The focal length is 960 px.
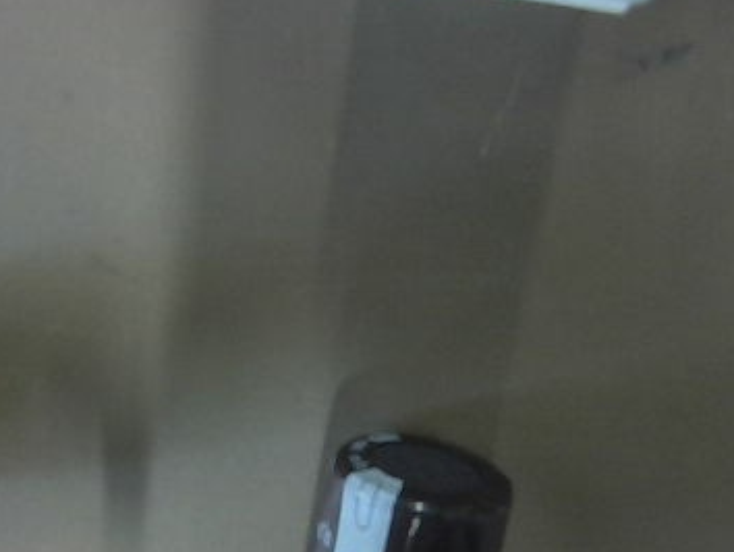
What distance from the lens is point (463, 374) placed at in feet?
0.566

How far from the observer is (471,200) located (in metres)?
0.166

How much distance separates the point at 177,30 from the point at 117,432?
0.238 feet

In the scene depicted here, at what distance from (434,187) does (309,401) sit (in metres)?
0.044

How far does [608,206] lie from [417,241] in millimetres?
33

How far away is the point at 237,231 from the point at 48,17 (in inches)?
1.86

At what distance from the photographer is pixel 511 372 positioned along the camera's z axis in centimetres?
17.2

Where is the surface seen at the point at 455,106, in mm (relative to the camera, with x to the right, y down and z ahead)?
(15, -28, 163)

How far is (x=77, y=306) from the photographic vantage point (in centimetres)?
16.8

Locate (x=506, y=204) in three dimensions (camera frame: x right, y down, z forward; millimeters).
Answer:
(24, -12, 166)

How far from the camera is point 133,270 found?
0.167m

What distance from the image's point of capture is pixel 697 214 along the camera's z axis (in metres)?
0.167

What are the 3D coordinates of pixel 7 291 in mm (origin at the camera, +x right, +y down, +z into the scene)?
(-64, 3, 167)

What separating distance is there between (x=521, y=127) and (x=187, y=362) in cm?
7.1

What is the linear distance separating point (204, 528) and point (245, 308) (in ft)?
0.143

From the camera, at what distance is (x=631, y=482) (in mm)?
177

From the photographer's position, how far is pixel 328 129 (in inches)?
6.42

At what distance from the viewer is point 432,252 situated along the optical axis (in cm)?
16.8
